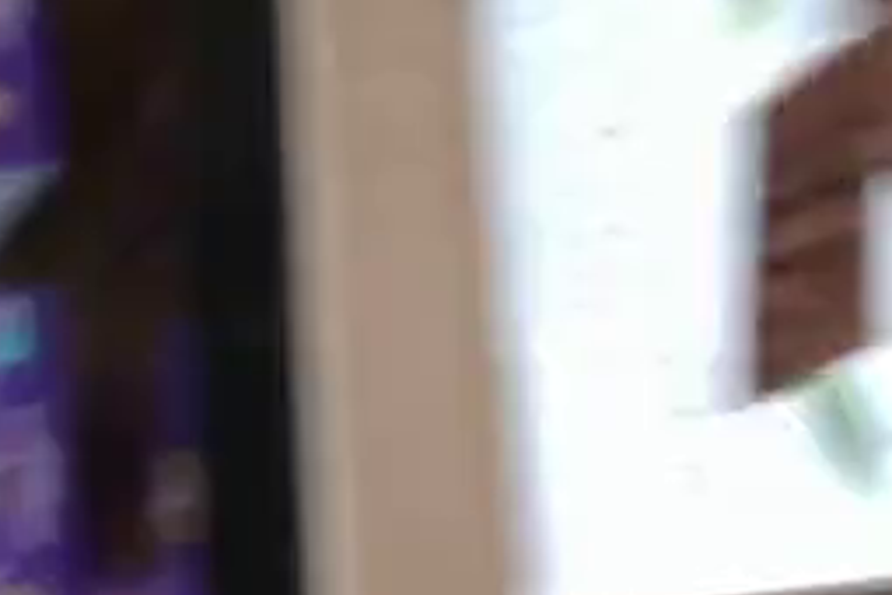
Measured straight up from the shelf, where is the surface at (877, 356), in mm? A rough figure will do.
97
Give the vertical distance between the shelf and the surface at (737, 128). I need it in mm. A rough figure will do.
77
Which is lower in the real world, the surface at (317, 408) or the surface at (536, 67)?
surface at (317, 408)
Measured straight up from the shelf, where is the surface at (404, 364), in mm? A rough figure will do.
0
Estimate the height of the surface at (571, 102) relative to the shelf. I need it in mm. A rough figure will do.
32
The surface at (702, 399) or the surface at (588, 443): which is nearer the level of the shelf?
surface at (588, 443)
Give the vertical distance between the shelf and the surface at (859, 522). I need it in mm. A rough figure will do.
89
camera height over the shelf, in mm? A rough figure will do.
297
